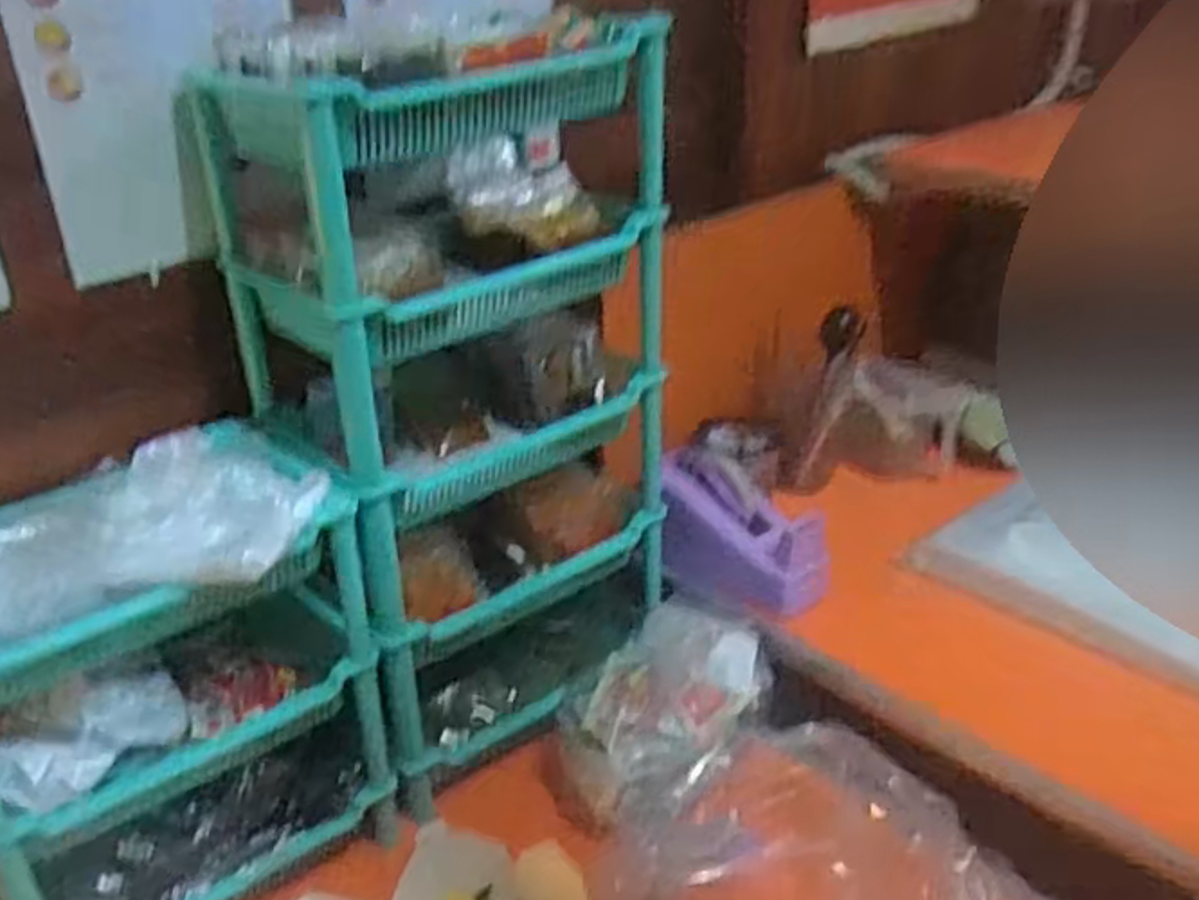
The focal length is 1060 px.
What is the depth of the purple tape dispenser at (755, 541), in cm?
100.4
